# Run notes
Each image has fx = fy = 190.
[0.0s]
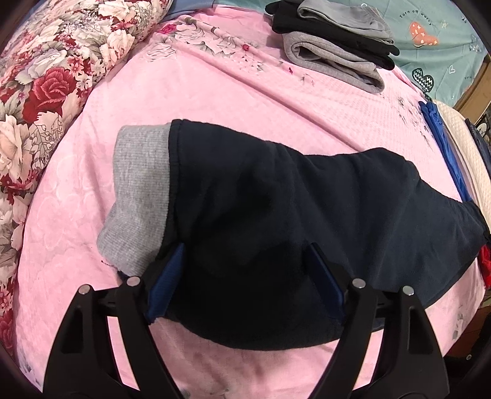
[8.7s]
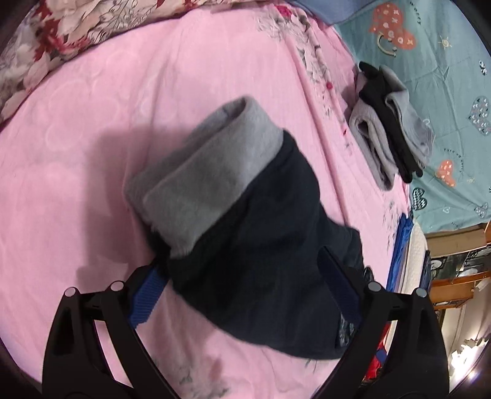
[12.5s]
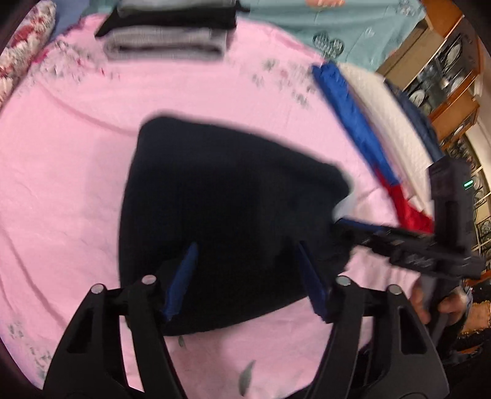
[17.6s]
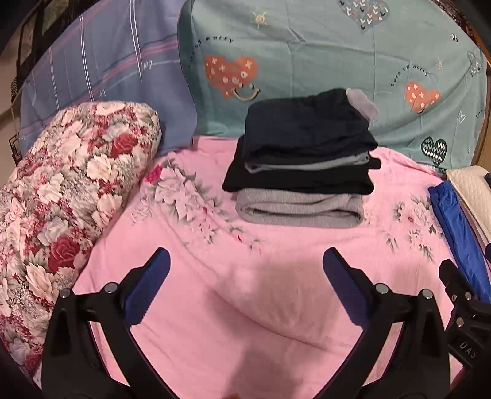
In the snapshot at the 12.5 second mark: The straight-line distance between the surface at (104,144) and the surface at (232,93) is 21.6 centimetres.
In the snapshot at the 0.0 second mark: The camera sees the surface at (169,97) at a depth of 18.7 centimetres.
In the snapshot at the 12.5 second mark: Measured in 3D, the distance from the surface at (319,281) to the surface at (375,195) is 34.9 centimetres.
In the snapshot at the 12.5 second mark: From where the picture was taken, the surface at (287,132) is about 29.6 centimetres away.
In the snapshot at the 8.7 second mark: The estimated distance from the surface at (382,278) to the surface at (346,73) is 56.3 centimetres.
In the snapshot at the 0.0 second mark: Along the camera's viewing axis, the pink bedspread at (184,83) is 20.1 centimetres out.
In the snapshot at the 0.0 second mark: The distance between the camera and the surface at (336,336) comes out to 9.5 centimetres.
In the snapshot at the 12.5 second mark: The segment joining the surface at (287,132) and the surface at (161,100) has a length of 20.4 centimetres.
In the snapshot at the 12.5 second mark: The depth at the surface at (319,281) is 7.6 centimetres.
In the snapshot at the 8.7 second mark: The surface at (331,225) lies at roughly 19.1 centimetres from the camera.
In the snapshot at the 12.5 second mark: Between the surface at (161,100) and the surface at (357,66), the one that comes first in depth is the surface at (161,100).
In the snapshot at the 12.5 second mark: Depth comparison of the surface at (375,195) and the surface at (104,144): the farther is the surface at (375,195).
